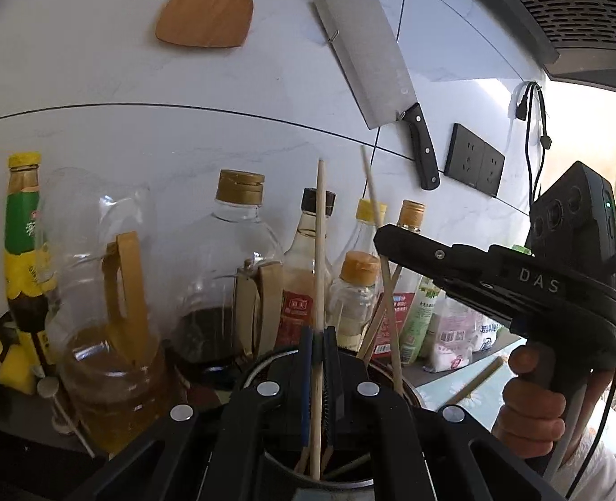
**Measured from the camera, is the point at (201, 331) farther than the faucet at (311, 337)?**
I don't see any faucet in this image.

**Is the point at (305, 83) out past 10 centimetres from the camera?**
Yes

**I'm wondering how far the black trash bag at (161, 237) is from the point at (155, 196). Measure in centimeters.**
The camera can't see the black trash bag from here.

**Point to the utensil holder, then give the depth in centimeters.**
(316, 484), 8.3 centimetres

